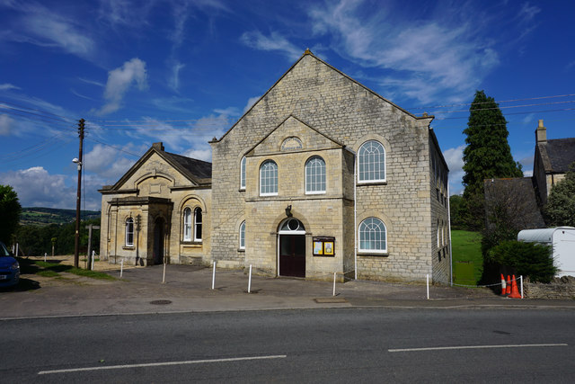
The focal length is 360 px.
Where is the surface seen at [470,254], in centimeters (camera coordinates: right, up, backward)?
(1976, -680, -3847)

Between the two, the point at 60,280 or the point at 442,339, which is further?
the point at 60,280

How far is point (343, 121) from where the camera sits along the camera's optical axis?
19672mm

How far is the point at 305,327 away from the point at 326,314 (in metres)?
2.00

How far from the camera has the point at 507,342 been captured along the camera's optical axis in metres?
8.05

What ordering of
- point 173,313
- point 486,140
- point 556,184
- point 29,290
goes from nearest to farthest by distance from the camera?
point 173,313 → point 29,290 → point 556,184 → point 486,140

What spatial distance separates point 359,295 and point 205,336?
7.96 m

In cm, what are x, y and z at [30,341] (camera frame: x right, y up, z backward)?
(-567, -330, -787)

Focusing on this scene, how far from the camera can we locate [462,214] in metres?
51.8

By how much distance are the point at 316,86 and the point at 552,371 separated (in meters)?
17.2

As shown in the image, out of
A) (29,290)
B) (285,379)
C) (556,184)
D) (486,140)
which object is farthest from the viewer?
(486,140)

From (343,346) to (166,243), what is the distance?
20.4 m

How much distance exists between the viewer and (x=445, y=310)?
11.8 m

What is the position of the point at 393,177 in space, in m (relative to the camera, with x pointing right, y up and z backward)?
(5.45, 0.74, -18.23)

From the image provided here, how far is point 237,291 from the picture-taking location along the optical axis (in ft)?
48.7

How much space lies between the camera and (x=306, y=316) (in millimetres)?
10711

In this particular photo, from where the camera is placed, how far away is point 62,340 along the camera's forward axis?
7.94 m

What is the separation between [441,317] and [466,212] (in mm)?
40125

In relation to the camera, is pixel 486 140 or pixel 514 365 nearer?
pixel 514 365

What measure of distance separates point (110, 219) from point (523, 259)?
2608 cm

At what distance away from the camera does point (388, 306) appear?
12234mm

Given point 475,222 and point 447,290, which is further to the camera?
point 475,222

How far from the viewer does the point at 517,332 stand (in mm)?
8891
